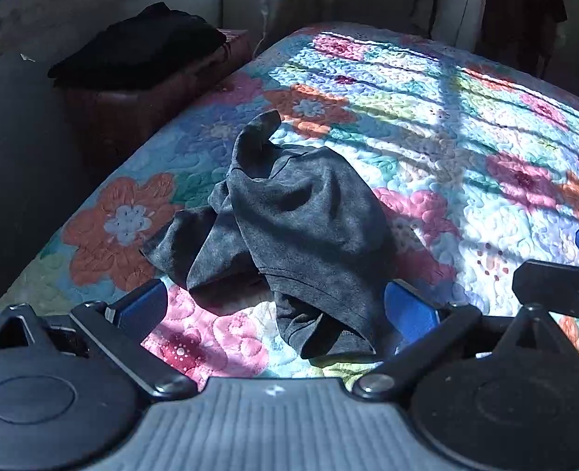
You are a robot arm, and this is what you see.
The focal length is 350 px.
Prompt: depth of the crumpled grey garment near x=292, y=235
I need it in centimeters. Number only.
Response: 34.0

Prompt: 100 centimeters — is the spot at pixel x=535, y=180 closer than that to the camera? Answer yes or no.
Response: Yes.

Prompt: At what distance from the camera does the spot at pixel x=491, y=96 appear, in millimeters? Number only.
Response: 686

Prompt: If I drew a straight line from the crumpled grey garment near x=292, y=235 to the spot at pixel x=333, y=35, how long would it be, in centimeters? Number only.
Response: 76.4

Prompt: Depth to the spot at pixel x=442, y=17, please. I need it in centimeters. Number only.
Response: 105.1

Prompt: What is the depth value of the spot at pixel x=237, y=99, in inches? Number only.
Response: 23.4

